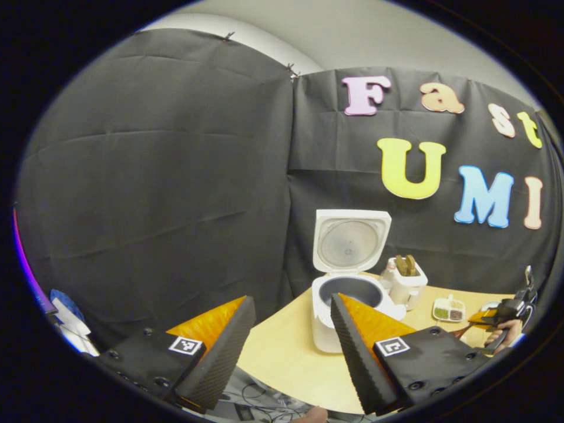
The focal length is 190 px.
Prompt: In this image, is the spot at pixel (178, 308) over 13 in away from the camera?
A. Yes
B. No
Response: A. Yes

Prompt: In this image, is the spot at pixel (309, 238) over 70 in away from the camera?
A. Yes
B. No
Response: B. No

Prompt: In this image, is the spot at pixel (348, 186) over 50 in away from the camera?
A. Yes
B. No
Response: B. No

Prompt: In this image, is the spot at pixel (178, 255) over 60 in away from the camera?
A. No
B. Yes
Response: A. No

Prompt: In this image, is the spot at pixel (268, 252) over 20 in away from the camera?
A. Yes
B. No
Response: A. Yes

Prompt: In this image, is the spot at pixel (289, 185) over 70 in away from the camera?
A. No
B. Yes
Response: A. No

